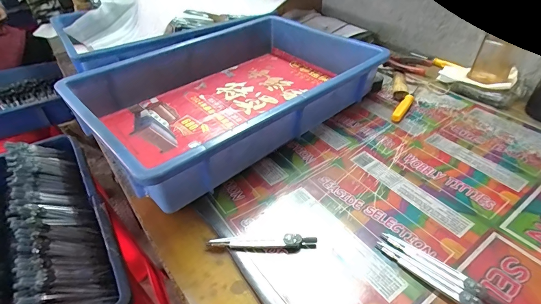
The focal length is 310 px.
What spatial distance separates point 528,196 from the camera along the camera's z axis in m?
0.366

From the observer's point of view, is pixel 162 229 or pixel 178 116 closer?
pixel 162 229

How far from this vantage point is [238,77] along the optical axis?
23.83 inches

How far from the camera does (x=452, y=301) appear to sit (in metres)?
0.277

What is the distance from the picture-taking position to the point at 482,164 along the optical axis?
41.2cm

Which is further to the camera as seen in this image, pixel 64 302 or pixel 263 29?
pixel 263 29

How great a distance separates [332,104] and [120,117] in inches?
13.24

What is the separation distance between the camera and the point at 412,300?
278mm

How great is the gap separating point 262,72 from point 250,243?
15.34 inches

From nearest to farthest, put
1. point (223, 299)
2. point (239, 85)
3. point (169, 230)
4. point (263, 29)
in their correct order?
point (223, 299), point (169, 230), point (239, 85), point (263, 29)

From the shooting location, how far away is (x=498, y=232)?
330mm

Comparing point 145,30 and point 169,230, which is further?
point 145,30

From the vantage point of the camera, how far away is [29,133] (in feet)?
2.576

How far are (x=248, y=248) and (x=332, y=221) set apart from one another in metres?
0.097

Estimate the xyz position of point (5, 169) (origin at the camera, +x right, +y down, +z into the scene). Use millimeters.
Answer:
(-478, 32, 564)

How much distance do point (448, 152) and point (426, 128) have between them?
0.193 ft

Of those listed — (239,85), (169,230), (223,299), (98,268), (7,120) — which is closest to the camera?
(223,299)

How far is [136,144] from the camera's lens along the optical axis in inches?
17.90

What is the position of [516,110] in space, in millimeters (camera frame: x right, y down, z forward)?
(394, -67, 501)

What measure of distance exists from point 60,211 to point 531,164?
0.684m

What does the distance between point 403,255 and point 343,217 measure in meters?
0.070

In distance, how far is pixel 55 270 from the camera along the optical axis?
0.397m

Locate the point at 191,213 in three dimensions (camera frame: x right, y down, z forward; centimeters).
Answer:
(-9.0, 7.1, 35.8)
